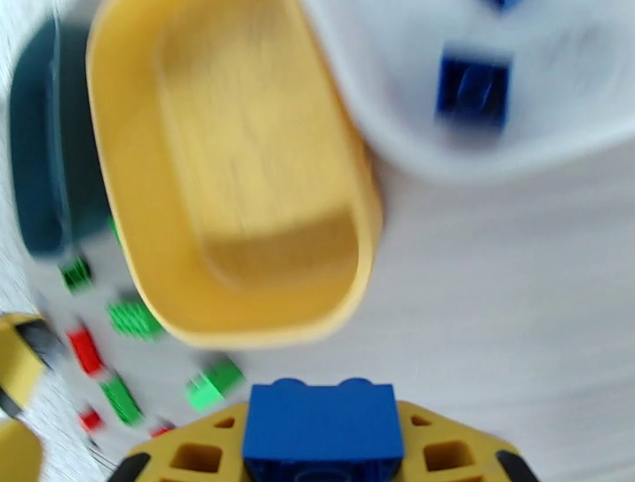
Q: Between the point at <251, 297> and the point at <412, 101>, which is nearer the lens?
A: the point at <412, 101>
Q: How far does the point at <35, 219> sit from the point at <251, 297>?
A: approx. 30.3 cm
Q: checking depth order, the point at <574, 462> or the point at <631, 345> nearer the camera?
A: the point at <631, 345>
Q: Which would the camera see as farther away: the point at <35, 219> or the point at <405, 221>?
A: the point at <35, 219>
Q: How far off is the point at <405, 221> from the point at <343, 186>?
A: approx. 4.0 cm
